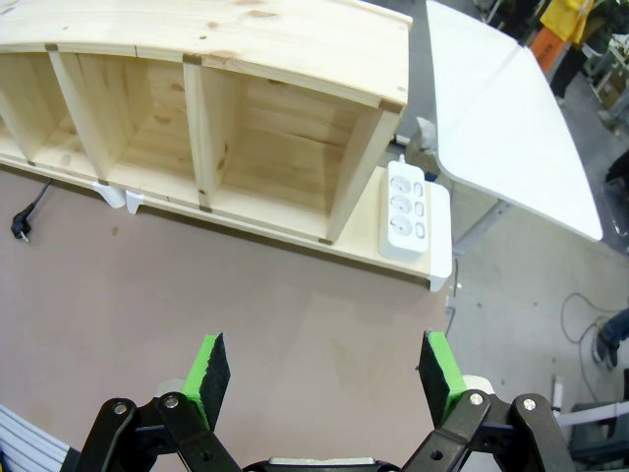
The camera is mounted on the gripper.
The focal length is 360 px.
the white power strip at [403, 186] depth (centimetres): 58.7
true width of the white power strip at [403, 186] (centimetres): 7.7
